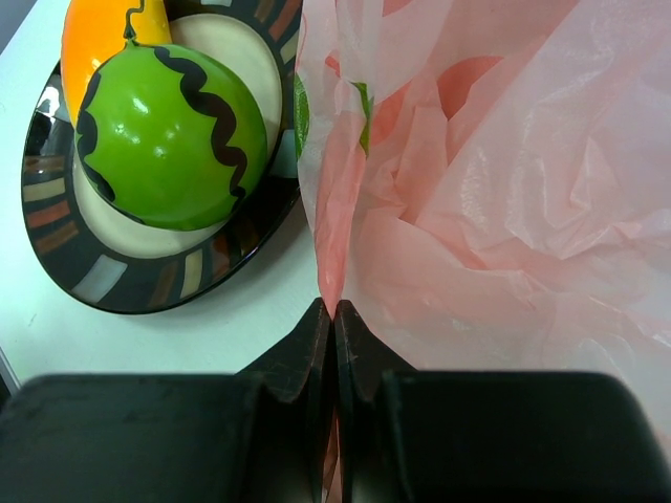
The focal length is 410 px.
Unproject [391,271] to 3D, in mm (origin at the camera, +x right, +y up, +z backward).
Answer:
(27, -10, -190)

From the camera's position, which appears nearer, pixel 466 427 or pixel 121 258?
pixel 466 427

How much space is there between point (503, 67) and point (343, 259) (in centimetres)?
13.0

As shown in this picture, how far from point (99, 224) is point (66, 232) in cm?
2.1

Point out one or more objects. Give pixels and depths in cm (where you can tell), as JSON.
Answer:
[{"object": "dark-rimmed plate", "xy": [157, 275], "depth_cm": 22.1}, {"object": "film", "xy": [466, 85]}, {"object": "dark zigzag", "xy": [223, 128], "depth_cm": 16.4}, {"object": "orange-yellow fruit", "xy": [105, 31], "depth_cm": 21.7}]

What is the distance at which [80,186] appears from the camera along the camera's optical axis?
0.855 feet

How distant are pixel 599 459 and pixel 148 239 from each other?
244 millimetres

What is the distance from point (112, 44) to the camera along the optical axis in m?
0.215

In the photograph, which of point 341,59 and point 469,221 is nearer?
point 341,59

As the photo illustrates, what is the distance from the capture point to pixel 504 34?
0.626 feet

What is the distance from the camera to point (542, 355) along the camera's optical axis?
6.56 inches

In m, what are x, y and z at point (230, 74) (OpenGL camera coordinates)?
(-0.044, 0.075, -0.177)

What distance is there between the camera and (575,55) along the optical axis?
18.1 centimetres

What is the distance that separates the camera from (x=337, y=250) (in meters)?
0.137

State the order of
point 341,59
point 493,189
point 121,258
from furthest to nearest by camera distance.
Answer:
point 121,258, point 493,189, point 341,59

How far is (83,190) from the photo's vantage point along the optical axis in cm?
26.0

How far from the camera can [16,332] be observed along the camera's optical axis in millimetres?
281

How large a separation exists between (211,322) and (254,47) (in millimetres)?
157
